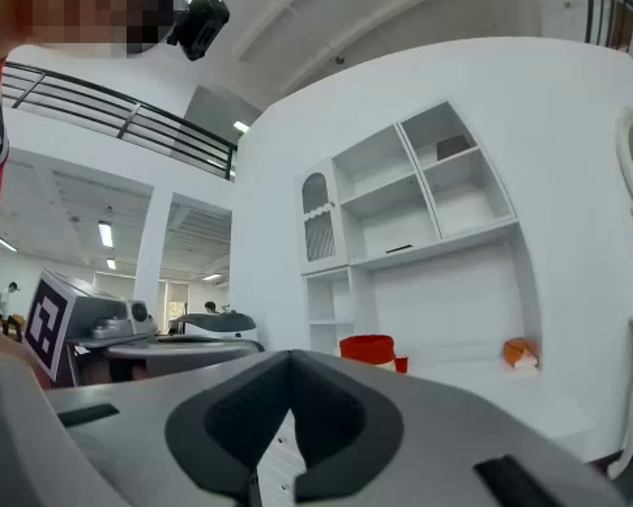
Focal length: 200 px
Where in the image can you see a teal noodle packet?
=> I don't see the teal noodle packet anywhere in the frame.
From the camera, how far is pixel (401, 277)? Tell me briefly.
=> Roughly 936 millimeters from the viewpoint.
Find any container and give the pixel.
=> (368, 348)
